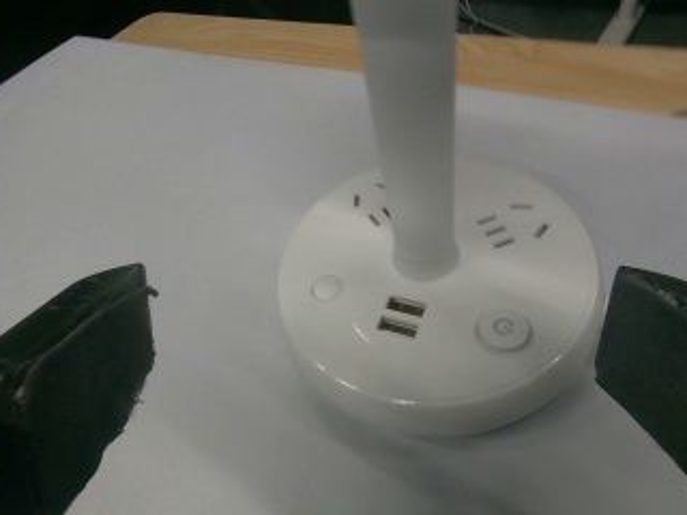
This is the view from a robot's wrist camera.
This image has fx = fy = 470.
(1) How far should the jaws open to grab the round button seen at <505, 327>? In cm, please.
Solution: 1.5 cm.
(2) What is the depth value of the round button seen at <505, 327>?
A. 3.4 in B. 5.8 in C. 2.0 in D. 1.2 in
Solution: B
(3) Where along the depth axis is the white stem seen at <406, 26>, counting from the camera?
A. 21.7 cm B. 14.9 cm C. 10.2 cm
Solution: C
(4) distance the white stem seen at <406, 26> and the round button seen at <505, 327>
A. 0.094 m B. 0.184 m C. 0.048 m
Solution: A
